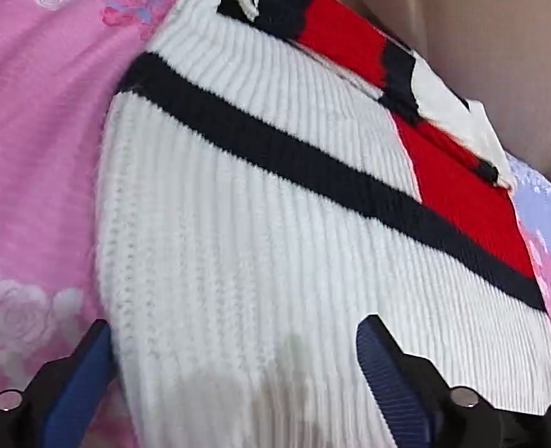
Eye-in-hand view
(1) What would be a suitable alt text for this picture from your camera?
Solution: A ribbed white garment with black stripes and red sections lies on pink patterned fabric in front of a gripper's dark fingers.
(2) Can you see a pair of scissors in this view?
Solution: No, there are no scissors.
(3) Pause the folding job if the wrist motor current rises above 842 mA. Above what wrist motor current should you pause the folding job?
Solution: I should pause if the wrist motor current goes above 842 mA.
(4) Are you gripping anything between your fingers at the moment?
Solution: No, my fingers are spread apart at the near part of the ribbed garment, with nothing clamped between them.
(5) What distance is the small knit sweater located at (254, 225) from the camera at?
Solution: 7 inches.
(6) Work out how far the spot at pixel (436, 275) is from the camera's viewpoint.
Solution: 9 inches.
